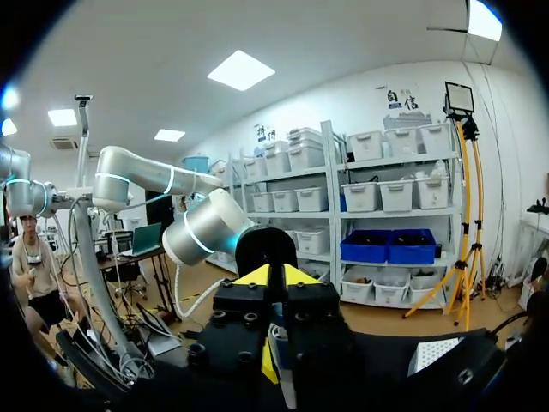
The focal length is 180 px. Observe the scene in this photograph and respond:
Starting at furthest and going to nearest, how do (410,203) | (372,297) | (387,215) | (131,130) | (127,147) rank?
(127,147) > (131,130) > (372,297) > (387,215) > (410,203)

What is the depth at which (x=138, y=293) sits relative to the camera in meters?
1.69

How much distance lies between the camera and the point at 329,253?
1667 mm

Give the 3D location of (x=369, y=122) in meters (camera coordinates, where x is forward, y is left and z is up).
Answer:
(1.736, -1.035, 0.887)

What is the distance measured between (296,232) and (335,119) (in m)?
1.42

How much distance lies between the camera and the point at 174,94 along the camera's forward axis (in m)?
1.91

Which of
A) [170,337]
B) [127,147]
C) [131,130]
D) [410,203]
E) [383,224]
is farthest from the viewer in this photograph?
[127,147]

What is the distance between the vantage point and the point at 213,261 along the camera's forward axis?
2926 millimetres

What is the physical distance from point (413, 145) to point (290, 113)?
1776 millimetres

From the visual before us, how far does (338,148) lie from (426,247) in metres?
1.23

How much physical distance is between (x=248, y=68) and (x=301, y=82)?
0.78 metres

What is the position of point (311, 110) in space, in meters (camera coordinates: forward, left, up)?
(2.182, -0.449, 1.202)

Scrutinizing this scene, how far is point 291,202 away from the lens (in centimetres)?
190.9

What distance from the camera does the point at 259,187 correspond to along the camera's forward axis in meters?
2.65

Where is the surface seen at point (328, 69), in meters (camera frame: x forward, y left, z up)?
(1.749, -0.616, 1.607)

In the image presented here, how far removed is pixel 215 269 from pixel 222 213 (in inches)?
113.97

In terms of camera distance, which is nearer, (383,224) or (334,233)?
(334,233)

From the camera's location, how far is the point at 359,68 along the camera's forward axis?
1623 mm

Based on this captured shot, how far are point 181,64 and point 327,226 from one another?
2.50m

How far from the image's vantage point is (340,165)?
146.5 centimetres

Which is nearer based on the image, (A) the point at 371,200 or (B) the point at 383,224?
(A) the point at 371,200

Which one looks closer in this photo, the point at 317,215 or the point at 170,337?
the point at 170,337

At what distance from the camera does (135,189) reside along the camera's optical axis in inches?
151.94
